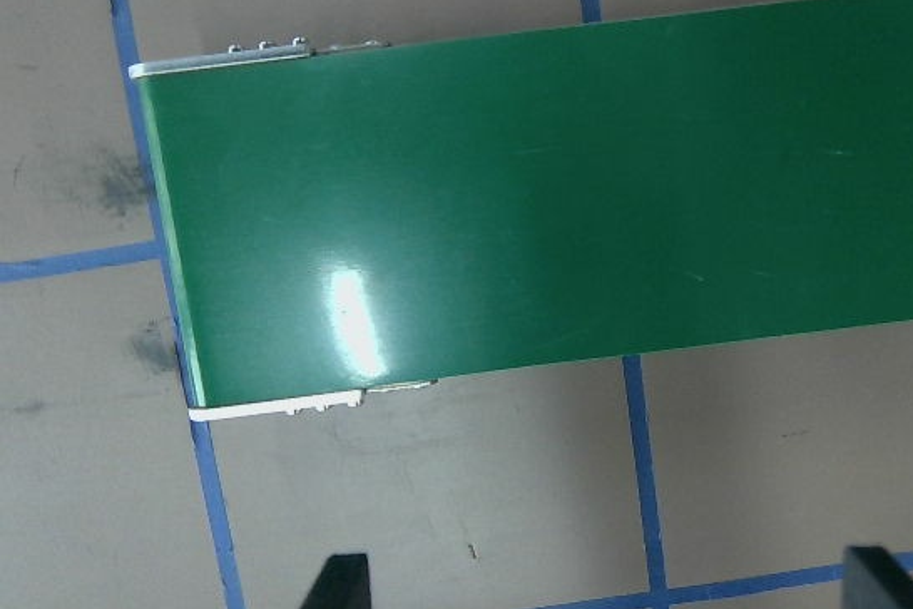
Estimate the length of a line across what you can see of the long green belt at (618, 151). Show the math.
Real span ≈ 14.9 cm
Edge pixels: (603, 23), (642, 350)
Span in pixels = √((642 - 603)² + (350 - 23)²) = 329 px
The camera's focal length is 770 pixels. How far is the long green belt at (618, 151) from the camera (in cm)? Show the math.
Distance from the camera = focal length × real span / span in pixels = 770 × 14.9 / 329 = 34.9 cm
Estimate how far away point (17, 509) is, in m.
0.429
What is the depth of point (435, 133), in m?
0.349
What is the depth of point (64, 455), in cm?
42.7
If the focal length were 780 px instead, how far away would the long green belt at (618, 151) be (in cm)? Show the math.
Distance from the camera = focal length × real span / span in pixels = 780 × 14.9 / 329 = 35.3 cm
